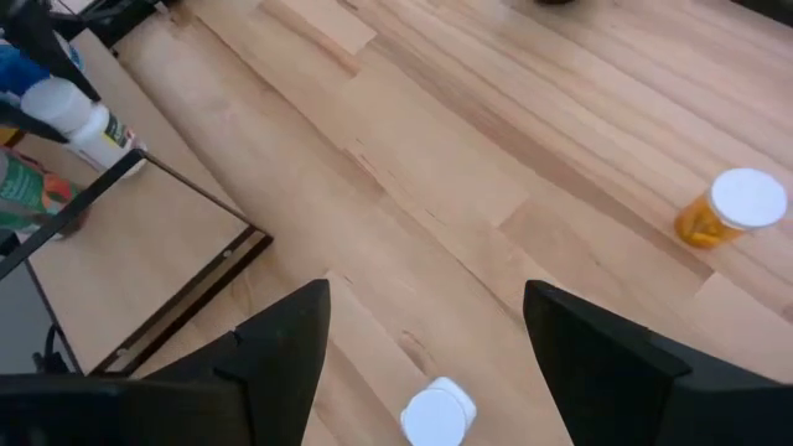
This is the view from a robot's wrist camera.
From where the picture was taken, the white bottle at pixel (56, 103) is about 32.3 cm away.
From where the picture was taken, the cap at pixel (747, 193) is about 28.0 cm away.
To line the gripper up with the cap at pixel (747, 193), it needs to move 23.8 cm to the right.
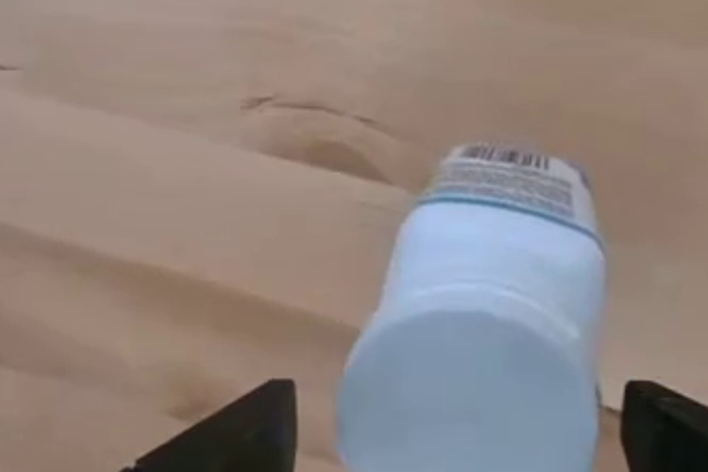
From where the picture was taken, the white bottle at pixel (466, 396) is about 9.9 cm away.
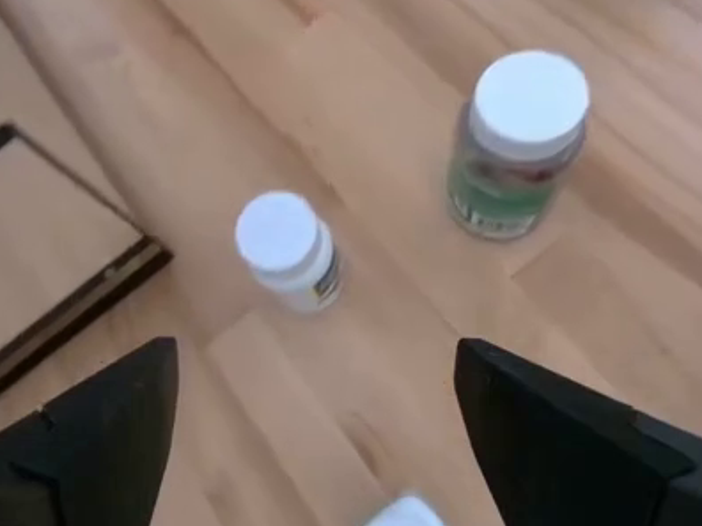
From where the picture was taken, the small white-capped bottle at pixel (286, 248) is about 29.4 cm away.
